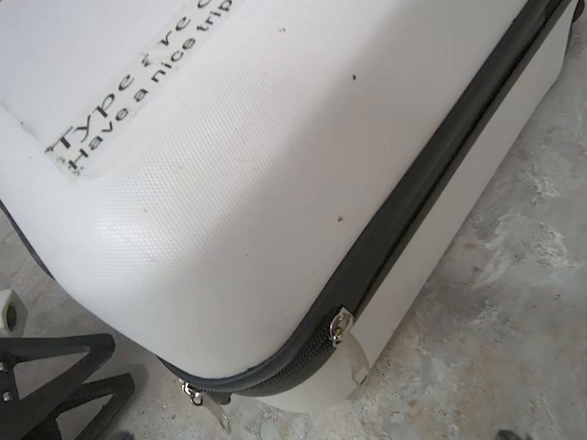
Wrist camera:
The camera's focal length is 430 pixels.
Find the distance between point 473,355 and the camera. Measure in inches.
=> 10.6in or so.
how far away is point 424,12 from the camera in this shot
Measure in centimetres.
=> 17.2cm or so.
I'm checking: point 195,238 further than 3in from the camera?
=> yes
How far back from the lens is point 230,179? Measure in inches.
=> 5.7in.
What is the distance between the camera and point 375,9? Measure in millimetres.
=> The depth is 159mm.
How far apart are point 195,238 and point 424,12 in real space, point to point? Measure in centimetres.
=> It's about 12.2cm.
